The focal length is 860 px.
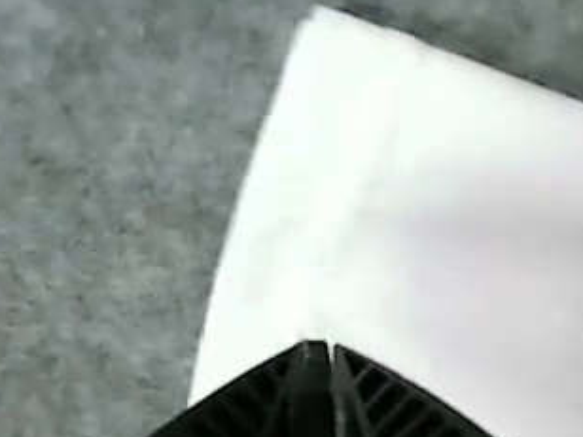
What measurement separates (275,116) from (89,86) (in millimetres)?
31

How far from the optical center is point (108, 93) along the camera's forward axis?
0.15 m

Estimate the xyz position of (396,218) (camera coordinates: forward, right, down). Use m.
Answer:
(0.152, 0.019, 0.000)

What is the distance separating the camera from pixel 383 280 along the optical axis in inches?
6.03

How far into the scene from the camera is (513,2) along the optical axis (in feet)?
0.47

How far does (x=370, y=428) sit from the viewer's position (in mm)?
108

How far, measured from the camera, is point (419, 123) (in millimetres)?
148

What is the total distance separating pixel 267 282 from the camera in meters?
0.15

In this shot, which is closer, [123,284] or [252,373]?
[252,373]

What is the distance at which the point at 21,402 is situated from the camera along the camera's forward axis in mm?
161

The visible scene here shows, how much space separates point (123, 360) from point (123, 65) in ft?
0.17

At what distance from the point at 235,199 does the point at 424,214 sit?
33 millimetres

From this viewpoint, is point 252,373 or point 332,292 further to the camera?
point 332,292

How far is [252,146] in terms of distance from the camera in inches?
5.87

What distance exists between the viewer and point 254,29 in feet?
0.47

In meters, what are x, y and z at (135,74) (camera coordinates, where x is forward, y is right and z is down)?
(0.146, -0.026, -0.024)

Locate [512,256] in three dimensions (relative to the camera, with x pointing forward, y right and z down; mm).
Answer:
(152, 40, 7)

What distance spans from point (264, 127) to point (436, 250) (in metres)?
0.04

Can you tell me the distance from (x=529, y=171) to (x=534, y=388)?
0.04m
